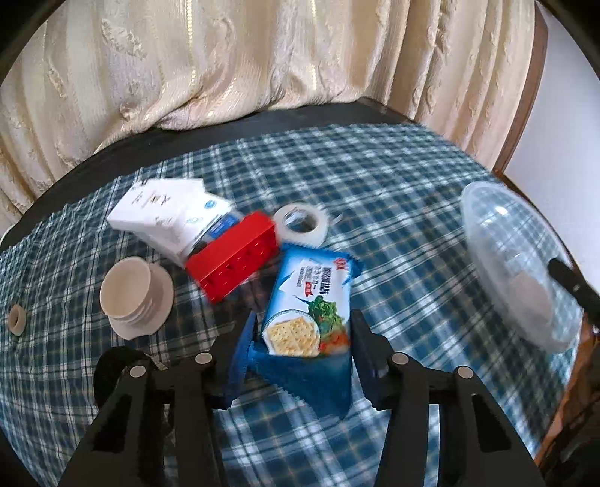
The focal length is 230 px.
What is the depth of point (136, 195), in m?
0.166
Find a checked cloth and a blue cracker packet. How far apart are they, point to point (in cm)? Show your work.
Checked cloth: at (394, 181), depth ≈ 24.1 cm
Blue cracker packet: at (309, 301), depth ≈ 11.1 cm
Gap across the image ≈ 14.9 cm
Depth gap = 24.1 - 11.1 = 13.0 cm
Straight-line distance = sqrt(gap across the image^2 + depth gap^2) = sqrt(14.9^2 + 13.0^2) = 19.8 cm
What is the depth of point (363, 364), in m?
0.082
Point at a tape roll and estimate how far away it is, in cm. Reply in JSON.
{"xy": [313, 217], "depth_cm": 18.7}
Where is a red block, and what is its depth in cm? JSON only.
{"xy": [228, 261], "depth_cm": 13.5}
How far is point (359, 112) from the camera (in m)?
0.395
